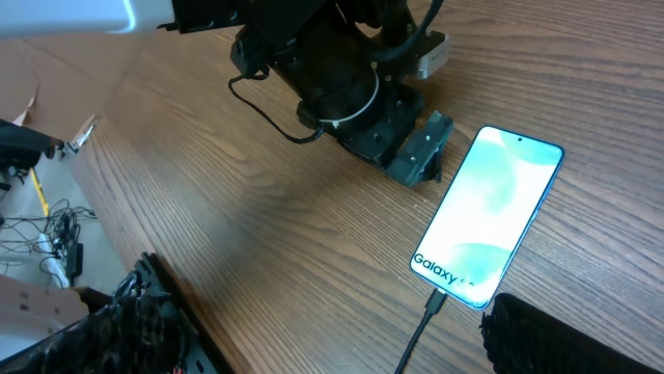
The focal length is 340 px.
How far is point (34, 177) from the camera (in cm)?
296.7
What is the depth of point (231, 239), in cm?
44.9
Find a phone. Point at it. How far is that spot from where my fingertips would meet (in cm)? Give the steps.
Where the fingertips would meet: pixel (328, 309), depth ≈ 9.5 cm
Phone: pixel (501, 185), depth ≈ 30.5 cm
Ahead = object depth − fingertip depth = 30.5 − 9.5 = 21.0 cm
Right of the fingertips ≈ 15.7 cm
Down from the fingertips ≈ -3.5 cm
Straight-line distance = √(ahead² + right² + down²) = √(21.0² + 15.7² + (-3.5)²) = 26.5 cm
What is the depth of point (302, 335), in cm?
36.2
